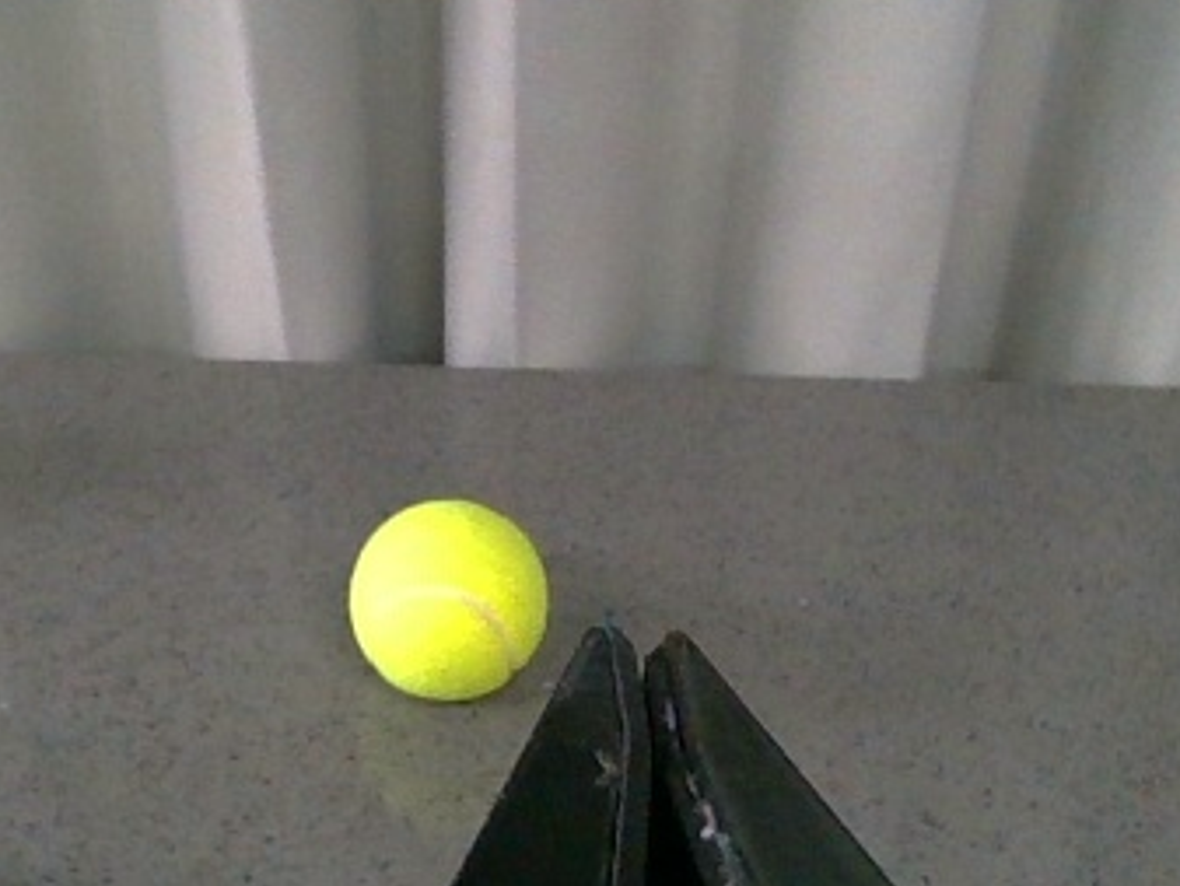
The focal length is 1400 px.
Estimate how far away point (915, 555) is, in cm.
56.5
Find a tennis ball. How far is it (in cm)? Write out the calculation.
Pixel: (446, 583)
Endpoints: (351, 600), (547, 600)
Span in the image = 547 - 351 = 196 px
Actual span: about 6.6 cm
Depth = focal length * actual span / span in the image = 1400 * 6.6 / 196 = 47.1 cm
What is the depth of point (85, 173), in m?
0.673
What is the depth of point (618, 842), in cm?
7.6
